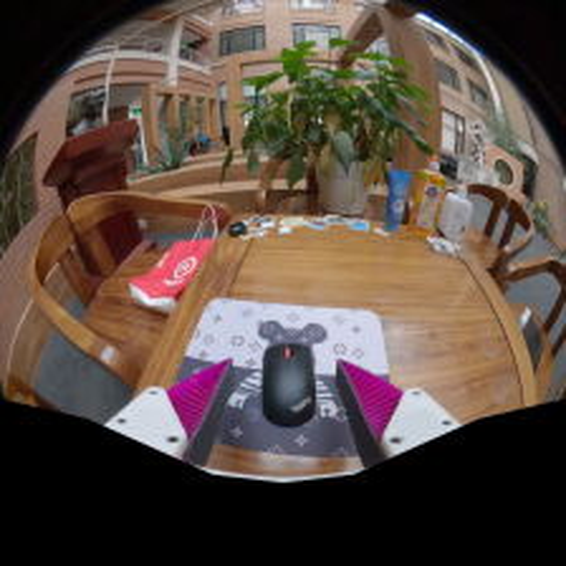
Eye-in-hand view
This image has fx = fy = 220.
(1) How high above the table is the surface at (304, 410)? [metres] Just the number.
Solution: 0.02
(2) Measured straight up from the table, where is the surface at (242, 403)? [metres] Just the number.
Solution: 0.00
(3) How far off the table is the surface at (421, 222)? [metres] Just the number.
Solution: 0.04
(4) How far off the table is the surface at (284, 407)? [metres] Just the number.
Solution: 0.02
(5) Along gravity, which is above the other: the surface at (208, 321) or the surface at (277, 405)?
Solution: surface at (277, 405)
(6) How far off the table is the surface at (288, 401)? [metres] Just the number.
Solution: 0.03
